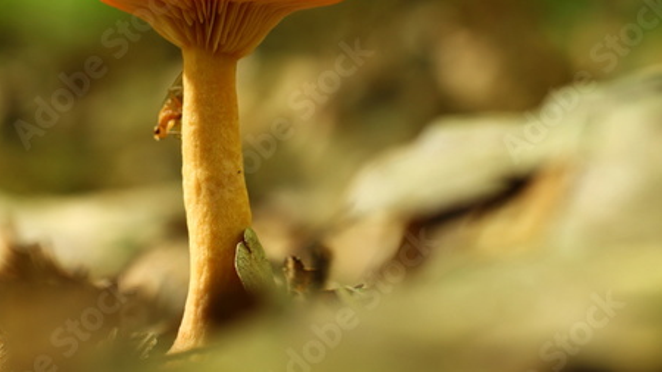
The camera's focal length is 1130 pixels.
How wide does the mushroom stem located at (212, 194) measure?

It measures about 10 millimeters.

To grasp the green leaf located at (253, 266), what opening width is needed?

Close to 5 millimeters.

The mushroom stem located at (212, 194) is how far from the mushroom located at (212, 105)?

Around 15 millimeters.

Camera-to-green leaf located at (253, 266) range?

Close to 179 millimeters.

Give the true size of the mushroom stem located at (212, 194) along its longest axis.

My estimate is 47 millimeters.

